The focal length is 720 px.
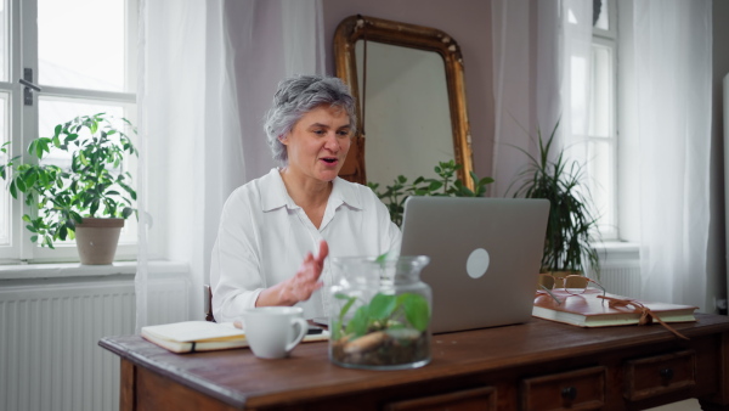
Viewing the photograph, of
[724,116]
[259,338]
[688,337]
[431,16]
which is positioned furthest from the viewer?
[724,116]

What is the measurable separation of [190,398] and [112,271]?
5.09 feet

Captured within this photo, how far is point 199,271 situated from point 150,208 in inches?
11.3

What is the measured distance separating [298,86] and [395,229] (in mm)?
520

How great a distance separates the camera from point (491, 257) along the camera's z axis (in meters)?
1.48

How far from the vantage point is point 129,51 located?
290cm

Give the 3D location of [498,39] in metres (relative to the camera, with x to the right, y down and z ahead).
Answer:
(0.69, -0.85, 3.68)

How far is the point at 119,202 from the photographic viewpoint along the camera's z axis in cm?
273

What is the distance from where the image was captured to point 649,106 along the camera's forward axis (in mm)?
4086

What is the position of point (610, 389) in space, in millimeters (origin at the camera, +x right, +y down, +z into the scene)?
(502, 376, 1468)

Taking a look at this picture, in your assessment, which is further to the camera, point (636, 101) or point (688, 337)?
point (636, 101)

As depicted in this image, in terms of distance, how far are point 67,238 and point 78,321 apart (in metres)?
0.43

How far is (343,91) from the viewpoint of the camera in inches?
80.4

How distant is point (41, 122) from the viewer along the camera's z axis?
106 inches

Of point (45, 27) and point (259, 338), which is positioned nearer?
point (259, 338)

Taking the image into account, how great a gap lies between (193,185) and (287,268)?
0.73 meters

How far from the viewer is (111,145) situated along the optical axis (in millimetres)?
2670

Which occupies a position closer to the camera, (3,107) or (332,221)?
(332,221)

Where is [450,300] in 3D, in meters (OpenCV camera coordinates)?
(0.17, 0.19, 1.45)

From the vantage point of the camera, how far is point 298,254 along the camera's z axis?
1984 millimetres

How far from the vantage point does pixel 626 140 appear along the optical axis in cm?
456

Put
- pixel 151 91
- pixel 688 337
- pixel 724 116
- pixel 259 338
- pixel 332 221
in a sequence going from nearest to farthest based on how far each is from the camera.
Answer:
pixel 259 338, pixel 688 337, pixel 332 221, pixel 151 91, pixel 724 116

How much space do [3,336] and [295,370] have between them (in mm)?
1604
